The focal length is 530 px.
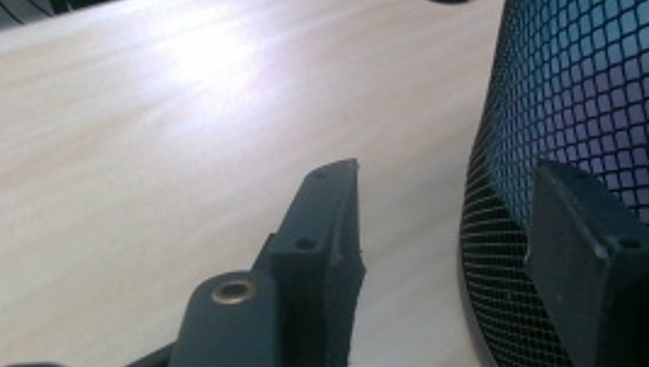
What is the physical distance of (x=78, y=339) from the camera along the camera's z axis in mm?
196

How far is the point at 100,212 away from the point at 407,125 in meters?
0.141

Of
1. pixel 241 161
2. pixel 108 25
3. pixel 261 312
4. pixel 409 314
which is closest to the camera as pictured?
pixel 261 312

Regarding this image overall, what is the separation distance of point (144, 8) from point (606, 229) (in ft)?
1.021

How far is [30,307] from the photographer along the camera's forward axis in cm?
20.4

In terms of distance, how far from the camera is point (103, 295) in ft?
0.676

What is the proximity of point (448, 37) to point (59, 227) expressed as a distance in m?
0.222

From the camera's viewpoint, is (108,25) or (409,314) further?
(108,25)

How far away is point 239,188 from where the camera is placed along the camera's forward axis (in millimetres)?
237

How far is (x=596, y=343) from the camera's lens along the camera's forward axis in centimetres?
7.1

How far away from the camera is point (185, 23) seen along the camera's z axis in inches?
12.40

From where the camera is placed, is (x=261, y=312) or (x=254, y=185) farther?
(x=254, y=185)

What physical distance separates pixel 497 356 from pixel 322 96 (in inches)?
6.08

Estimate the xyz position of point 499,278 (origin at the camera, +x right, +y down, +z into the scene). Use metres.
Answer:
(0.059, 0.032, 0.172)

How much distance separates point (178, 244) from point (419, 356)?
0.104 metres

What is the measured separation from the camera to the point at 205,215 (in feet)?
0.747

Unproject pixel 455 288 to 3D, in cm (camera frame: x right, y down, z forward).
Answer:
(5.2, 4.1, 20.3)

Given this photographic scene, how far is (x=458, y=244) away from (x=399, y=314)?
40mm

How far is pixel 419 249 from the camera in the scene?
0.704ft

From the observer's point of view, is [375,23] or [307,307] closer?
[307,307]

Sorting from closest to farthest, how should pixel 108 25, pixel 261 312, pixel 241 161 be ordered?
pixel 261 312
pixel 241 161
pixel 108 25

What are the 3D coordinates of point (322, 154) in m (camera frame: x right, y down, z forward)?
(0.000, -0.014, 0.248)

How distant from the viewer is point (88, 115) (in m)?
0.266
